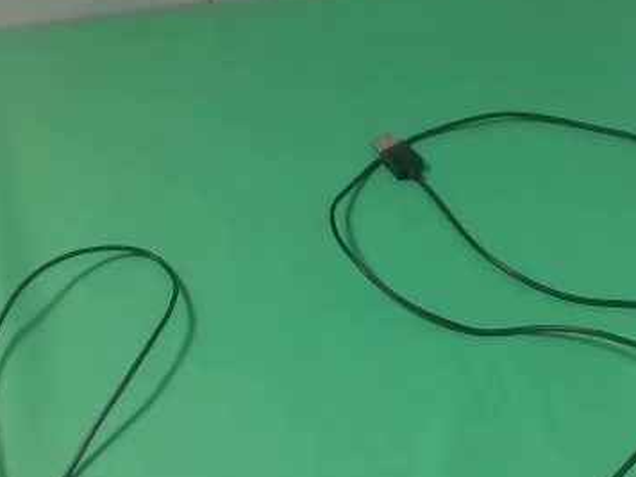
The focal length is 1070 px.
the point at 74,65/the point at 131,429 farther from lens: point at 74,65
the point at 75,243 distance to camera (inches): 20.7
the point at 483,251–the point at 356,88 distance (inches): 5.6
distance camera to the point at 452,106 (inches): 21.8
